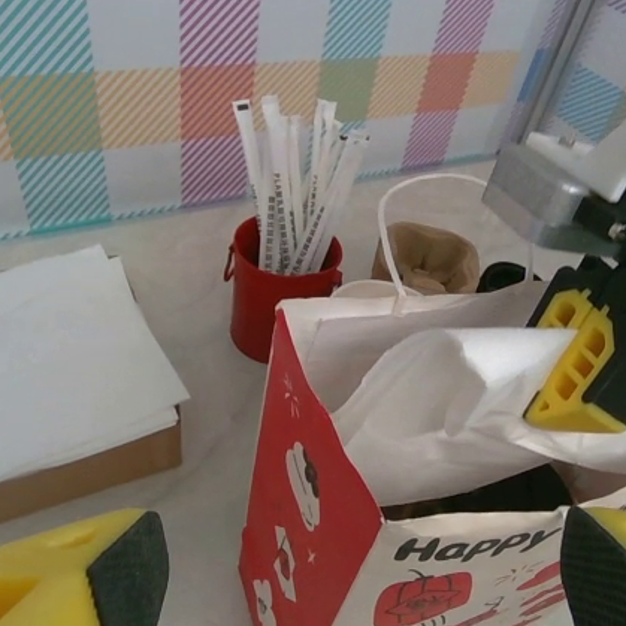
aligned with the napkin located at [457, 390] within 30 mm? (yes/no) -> no
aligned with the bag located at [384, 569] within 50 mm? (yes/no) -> no
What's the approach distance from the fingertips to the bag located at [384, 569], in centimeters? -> Depth-wise, along the approach, the bag located at [384, 569] lies in front of the fingers by 8.3 cm.
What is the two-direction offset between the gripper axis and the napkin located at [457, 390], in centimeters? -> To line the gripper up with the napkin located at [457, 390] in its own frame, it should move 3.7 cm right and 5.1 cm down.
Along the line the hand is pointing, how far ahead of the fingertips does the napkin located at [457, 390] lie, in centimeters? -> Only counting the approach direction, the napkin located at [457, 390] is forward of the fingertip plane by 12.0 cm.
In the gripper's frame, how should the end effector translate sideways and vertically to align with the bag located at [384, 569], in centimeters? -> Aligning the claw with the bag located at [384, 569] in the gripper's own frame takes 0.9 cm right and 10.3 cm down.
